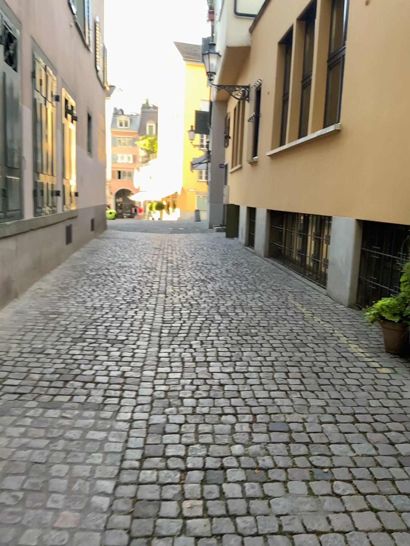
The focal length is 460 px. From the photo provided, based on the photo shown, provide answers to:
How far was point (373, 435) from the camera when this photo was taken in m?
2.44

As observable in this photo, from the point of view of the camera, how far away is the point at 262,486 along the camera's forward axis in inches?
79.1

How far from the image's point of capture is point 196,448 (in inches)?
90.9

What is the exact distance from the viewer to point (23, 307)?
472 cm

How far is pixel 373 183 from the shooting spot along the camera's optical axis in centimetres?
472

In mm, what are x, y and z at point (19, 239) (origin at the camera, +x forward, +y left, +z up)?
(4996, 2019, 307)

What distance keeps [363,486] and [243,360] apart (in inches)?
62.6

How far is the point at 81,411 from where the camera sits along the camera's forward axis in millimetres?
2645

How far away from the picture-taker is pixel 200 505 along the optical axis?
189 centimetres

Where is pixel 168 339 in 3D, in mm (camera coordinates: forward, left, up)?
(4031, 312, -636)

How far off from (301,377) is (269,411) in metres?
0.59

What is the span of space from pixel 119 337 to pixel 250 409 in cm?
168

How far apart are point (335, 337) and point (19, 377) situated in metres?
2.63

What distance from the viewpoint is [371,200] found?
474cm

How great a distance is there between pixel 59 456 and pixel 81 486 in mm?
262

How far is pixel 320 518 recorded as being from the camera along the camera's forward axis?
182cm

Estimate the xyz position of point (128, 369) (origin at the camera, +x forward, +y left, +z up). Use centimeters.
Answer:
(333, 55, -74)

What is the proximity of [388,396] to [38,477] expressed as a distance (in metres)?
2.10
